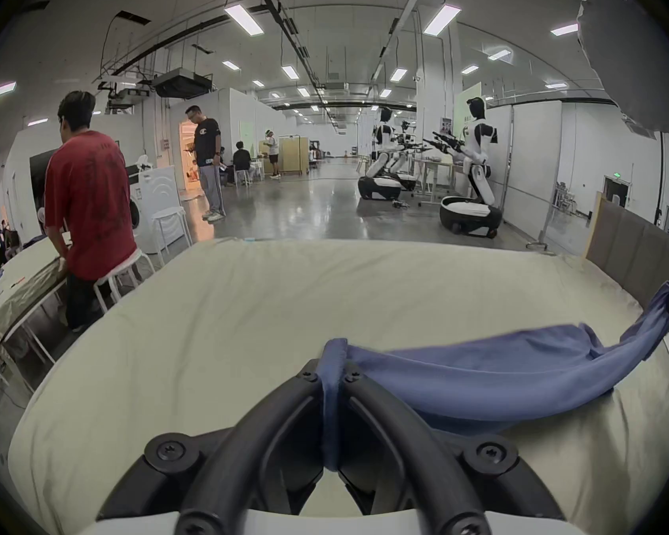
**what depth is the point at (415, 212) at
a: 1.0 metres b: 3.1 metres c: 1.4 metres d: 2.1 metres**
b: 3.1 metres

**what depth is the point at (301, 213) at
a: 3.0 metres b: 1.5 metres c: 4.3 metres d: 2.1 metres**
a: 3.0 metres

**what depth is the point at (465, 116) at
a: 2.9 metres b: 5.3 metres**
a: 2.9 metres

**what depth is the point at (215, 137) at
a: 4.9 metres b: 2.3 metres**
b: 2.3 metres

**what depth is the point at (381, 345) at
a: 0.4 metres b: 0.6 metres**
a: 0.4 metres

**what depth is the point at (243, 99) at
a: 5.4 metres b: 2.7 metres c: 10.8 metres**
a: 5.4 metres

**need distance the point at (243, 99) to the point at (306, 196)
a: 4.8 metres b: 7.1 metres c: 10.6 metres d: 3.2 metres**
a: 4.8 metres

